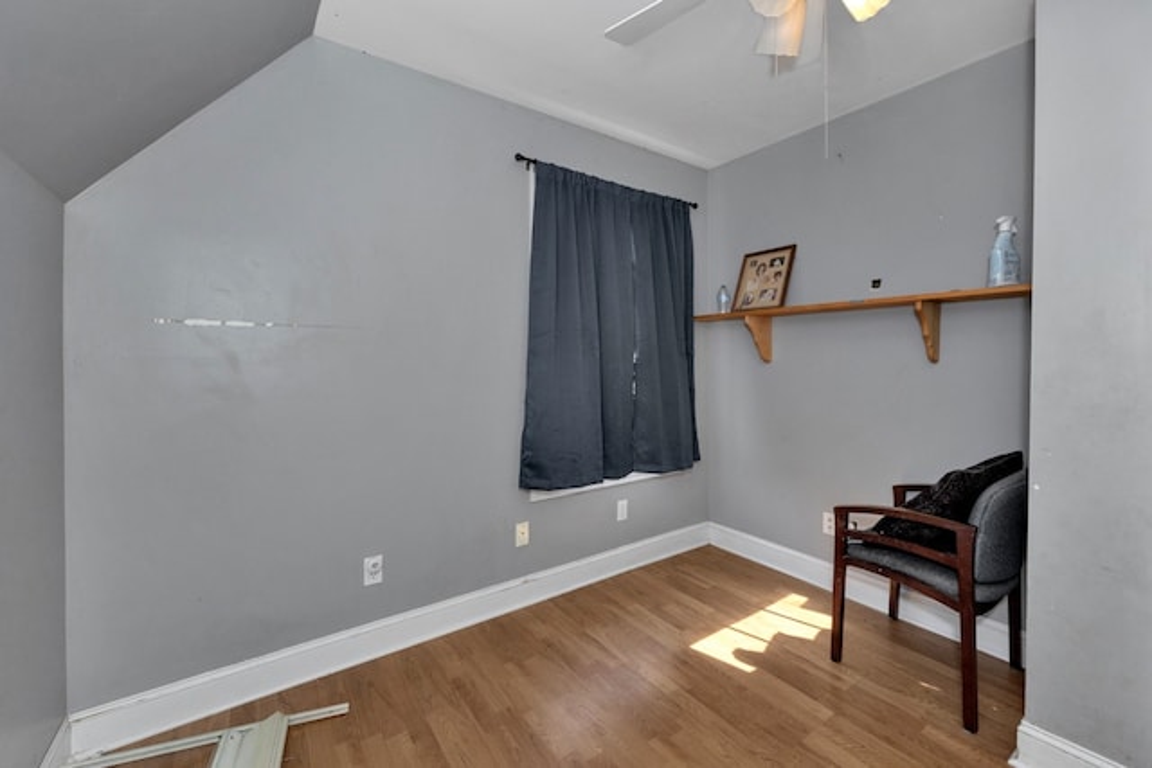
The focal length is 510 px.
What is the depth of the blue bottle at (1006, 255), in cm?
197.1
